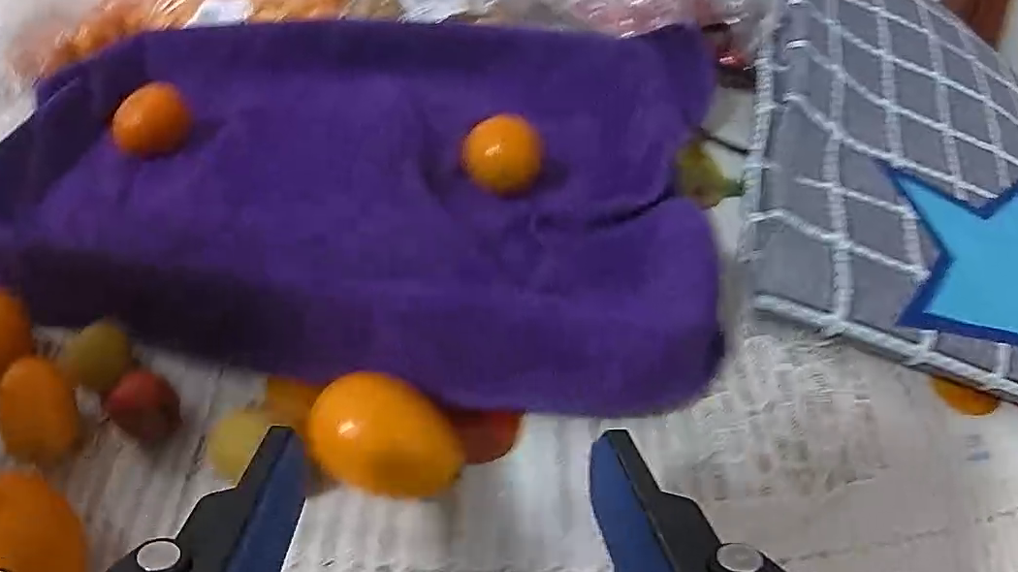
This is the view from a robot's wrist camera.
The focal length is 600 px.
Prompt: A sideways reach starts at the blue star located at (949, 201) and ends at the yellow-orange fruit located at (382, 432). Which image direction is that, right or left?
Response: left

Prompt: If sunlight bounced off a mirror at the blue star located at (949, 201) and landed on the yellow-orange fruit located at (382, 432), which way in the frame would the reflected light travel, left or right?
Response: left

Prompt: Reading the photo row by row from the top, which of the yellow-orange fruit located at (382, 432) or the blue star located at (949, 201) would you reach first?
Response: the blue star

